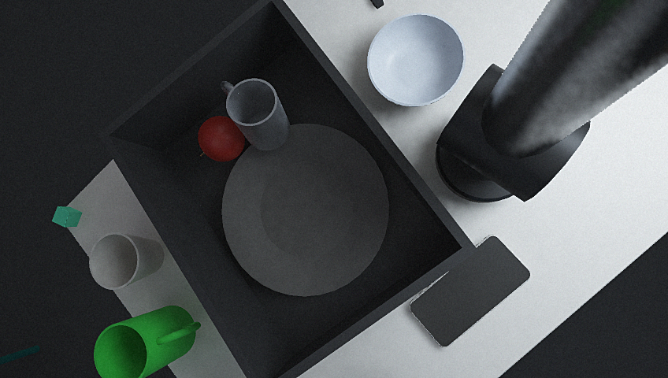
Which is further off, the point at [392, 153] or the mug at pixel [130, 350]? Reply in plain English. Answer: Of the point at [392, 153] and the mug at pixel [130, 350], the more distant from the viewpoint is the mug at pixel [130, 350].
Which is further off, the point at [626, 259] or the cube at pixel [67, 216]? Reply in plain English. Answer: Of the point at [626, 259] and the cube at pixel [67, 216], the more distant from the viewpoint is the cube at pixel [67, 216].
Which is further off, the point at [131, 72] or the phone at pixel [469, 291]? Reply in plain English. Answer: Of the point at [131, 72] and the phone at pixel [469, 291], the more distant from the viewpoint is the point at [131, 72].
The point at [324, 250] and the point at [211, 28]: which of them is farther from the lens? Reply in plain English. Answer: Of the point at [324, 250] and the point at [211, 28], the one with the larger depth is the point at [211, 28].
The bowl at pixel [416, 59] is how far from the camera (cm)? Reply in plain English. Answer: The range from the camera to the bowl at pixel [416, 59] is 57.7 cm.
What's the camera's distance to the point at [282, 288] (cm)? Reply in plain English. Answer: Seen from the camera, the point at [282, 288] lies at a depth of 56.3 cm.
